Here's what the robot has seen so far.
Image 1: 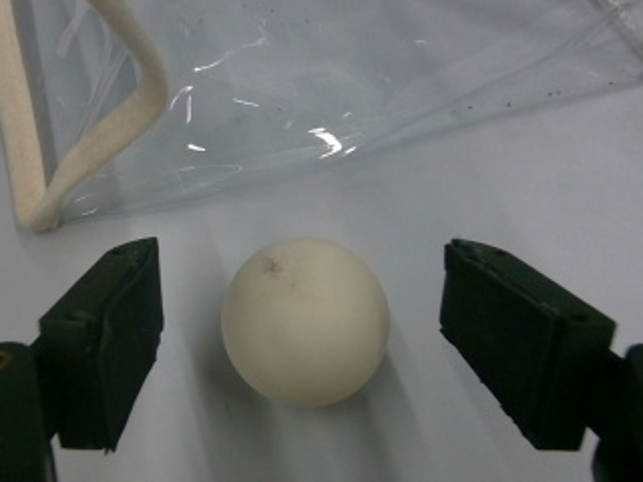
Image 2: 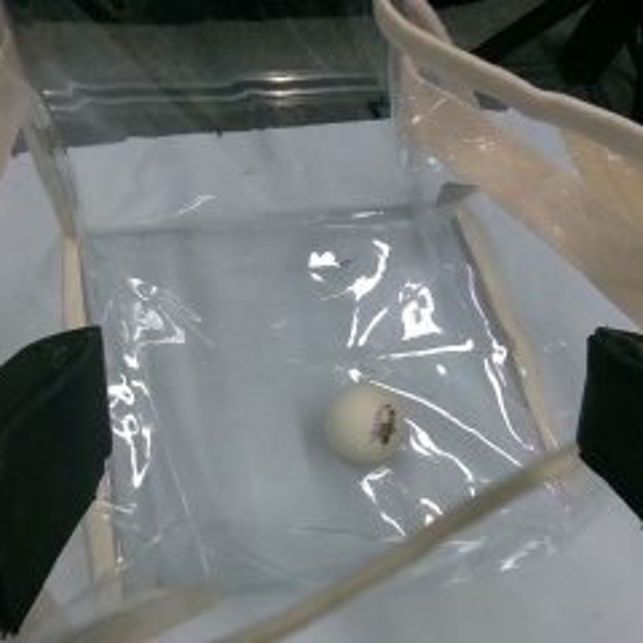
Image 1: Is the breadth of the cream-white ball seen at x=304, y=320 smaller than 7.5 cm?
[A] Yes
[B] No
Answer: [A]
